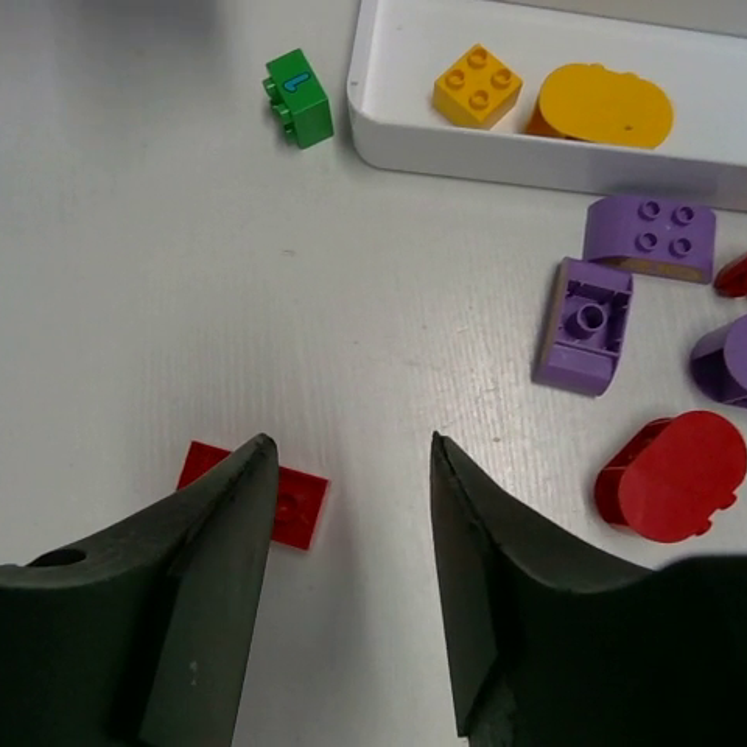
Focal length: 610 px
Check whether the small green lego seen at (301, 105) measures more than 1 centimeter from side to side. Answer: yep
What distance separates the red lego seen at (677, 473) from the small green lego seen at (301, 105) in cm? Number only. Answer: 23.9
